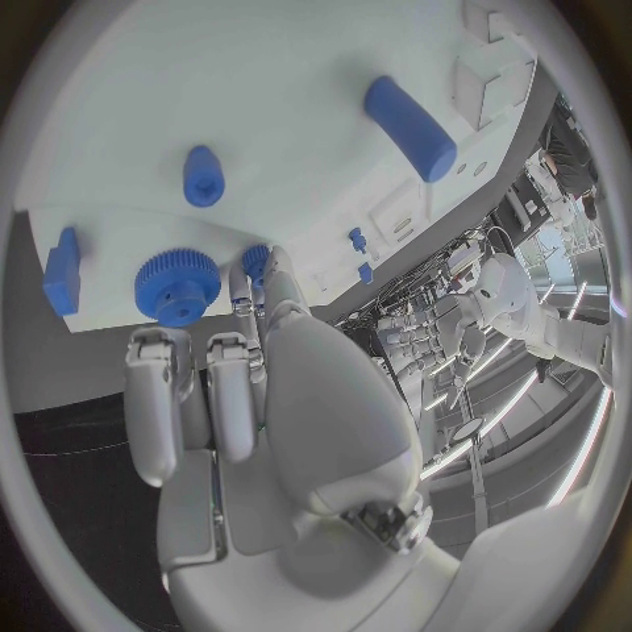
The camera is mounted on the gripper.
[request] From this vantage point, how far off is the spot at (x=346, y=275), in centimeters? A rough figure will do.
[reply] ~27 centimeters
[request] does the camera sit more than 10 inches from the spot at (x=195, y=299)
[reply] no
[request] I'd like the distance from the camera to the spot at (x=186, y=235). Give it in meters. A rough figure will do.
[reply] ~0.08 meters
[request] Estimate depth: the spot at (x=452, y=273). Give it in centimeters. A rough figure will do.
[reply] ~75 centimeters
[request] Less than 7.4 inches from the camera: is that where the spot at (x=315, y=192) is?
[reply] yes
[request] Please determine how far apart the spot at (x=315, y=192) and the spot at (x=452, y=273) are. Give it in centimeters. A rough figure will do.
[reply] ~100 centimeters
